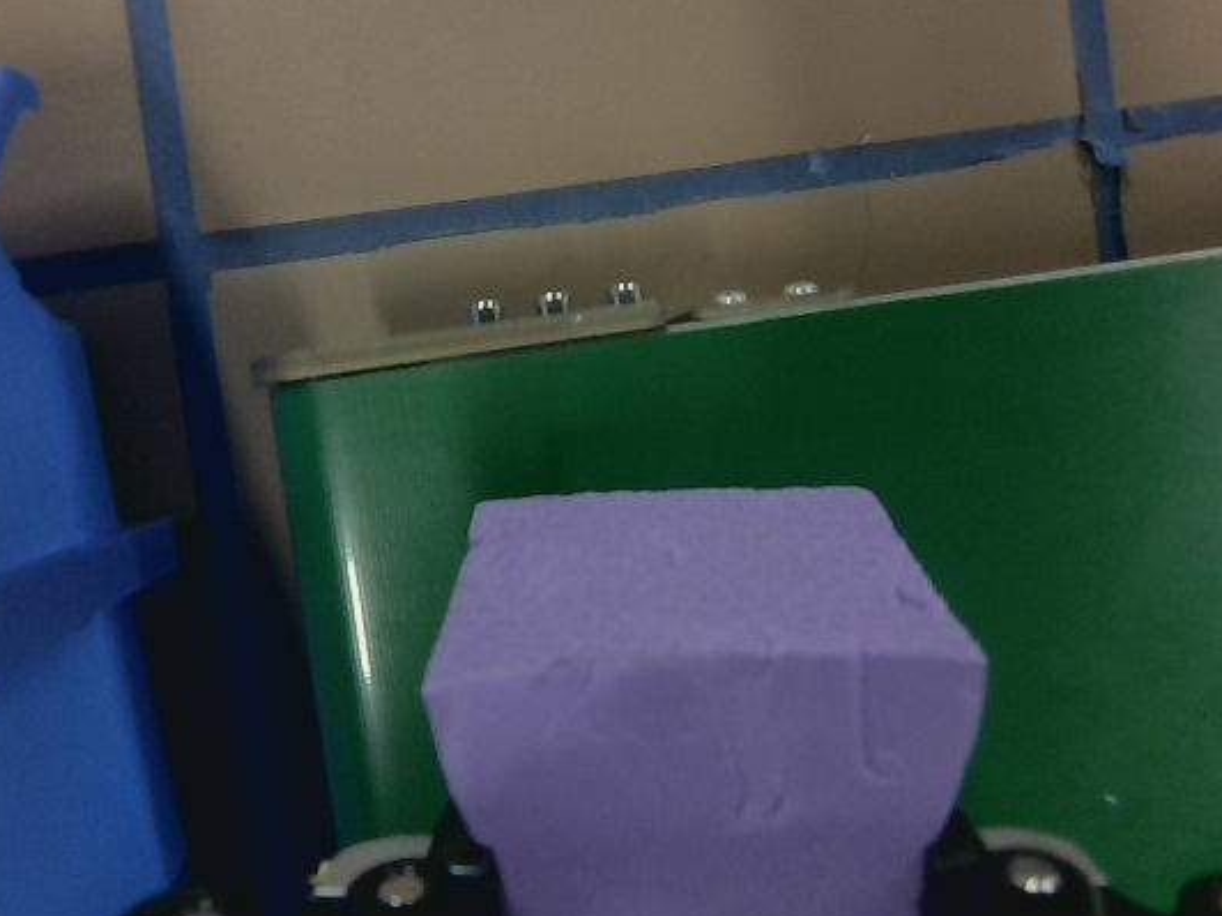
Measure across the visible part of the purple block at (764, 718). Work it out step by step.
Actual size ~ 5.9 cm
Edges: (431, 718), (976, 718)
Apparent size = 976 - 431 = 545 px
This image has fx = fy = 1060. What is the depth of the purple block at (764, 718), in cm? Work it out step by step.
Depth = focal length * actual size / apparent size = 1060 * 5.9 / 545 = 11.5 cm
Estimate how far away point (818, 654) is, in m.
0.115
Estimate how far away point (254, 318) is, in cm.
26.0
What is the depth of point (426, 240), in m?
0.261
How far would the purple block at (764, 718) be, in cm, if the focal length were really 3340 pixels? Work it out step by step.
Depth = focal length * actual size / apparent size = 3340 * 5.9 / 545 = 36.2 cm
